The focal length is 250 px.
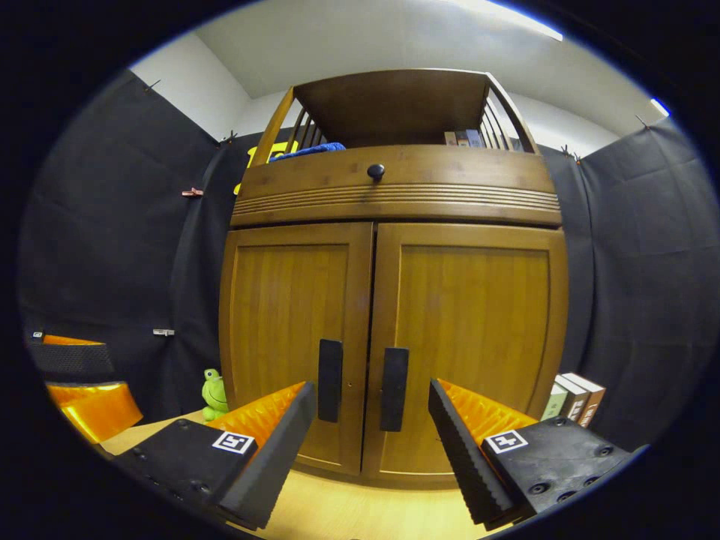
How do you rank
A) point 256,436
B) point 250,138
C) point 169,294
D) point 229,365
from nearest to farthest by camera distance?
1. point 256,436
2. point 229,365
3. point 169,294
4. point 250,138

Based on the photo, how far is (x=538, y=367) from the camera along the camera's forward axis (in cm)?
23.9

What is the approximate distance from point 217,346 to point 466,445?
100.2cm

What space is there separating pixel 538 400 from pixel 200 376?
3.637ft

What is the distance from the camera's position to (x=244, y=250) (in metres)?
0.37

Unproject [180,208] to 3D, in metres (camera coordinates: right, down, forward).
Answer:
(-0.775, -0.301, 0.789)

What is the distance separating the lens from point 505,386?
0.25 metres

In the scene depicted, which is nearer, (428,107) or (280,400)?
(280,400)

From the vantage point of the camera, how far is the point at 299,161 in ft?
1.28

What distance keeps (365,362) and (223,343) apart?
0.819 feet

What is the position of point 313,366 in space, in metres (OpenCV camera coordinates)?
(-0.069, 0.159, 0.321)

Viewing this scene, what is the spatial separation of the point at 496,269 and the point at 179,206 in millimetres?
1122

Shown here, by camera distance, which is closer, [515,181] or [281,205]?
[515,181]

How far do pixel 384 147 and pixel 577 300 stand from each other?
102.3 centimetres

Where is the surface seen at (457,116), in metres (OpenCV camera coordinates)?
(0.321, -0.594, 0.607)

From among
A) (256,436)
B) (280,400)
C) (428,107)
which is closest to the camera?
(256,436)

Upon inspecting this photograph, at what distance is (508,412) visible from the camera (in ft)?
0.26

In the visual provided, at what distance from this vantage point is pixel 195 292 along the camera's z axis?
79.9 cm

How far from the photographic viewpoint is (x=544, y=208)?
0.27 m

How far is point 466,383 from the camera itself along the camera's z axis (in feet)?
0.87

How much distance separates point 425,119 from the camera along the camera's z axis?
0.66 metres

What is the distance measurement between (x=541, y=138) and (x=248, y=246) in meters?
1.53

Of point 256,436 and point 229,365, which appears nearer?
point 256,436
